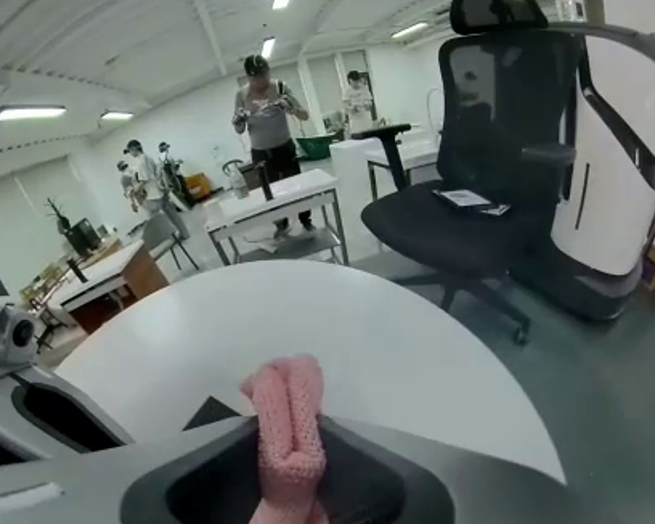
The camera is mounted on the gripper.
(1) Give me the range from the camera to the cloth at pixel (286, 433). No need to be exact.
Solution: Approx. 3 in.
(2) Can you tell how far pixel (138, 438) is from the camera? No need to be exact.
Solution: Approx. 4 in.
(3) If I'm looking through this camera, how far away is pixel (122, 264)? No need to be exact.
Solution: Approx. 44 in.
(4) Say which is more distant from the camera: pixel (304, 393) or pixel (485, 151).
Solution: Pixel (485, 151).
(5) So how far away from us is pixel (268, 193) in this picture? No need to be exact.
Solution: Approx. 48 in.
(6) Which of pixel (426, 317) and pixel (153, 225) is the camera farther from?
Solution: Pixel (153, 225).
